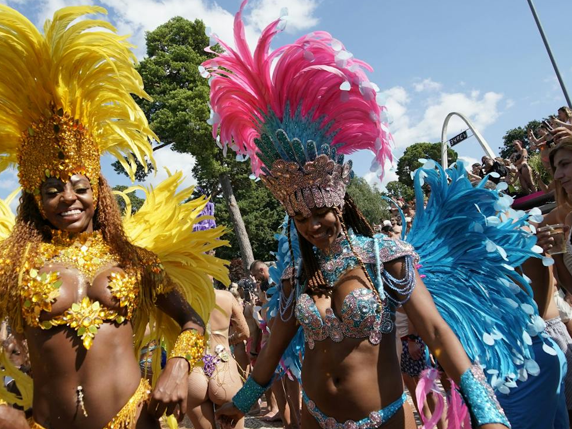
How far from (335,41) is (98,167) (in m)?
1.39

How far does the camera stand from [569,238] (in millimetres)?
3077

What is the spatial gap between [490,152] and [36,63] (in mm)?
8571

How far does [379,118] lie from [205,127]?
57.8 ft

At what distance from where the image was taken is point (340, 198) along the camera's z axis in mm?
2532

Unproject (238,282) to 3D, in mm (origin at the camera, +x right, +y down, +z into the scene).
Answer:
(-895, 1255, 9118)

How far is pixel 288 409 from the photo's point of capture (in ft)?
21.9

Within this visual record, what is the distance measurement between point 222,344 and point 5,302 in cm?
249

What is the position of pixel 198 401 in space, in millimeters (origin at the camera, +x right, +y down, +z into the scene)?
(-768, 1635, 4253)

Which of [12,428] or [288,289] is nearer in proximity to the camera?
[12,428]

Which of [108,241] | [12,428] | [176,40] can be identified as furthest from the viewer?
[176,40]

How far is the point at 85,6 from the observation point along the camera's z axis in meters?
2.56

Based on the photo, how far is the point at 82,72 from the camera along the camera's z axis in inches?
102

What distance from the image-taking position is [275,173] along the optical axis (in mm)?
2572

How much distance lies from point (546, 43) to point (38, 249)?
10.9 meters

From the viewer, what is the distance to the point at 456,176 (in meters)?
2.92

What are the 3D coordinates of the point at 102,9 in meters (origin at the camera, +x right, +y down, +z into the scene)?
(-1.00, -1.11, 2.61)

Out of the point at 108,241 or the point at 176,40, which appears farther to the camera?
the point at 176,40

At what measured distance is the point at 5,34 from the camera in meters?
2.42

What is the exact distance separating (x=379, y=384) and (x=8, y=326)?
1.83m

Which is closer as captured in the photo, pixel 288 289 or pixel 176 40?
pixel 288 289

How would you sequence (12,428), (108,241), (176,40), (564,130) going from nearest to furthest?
(12,428) < (108,241) < (564,130) < (176,40)

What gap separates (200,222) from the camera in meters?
3.13
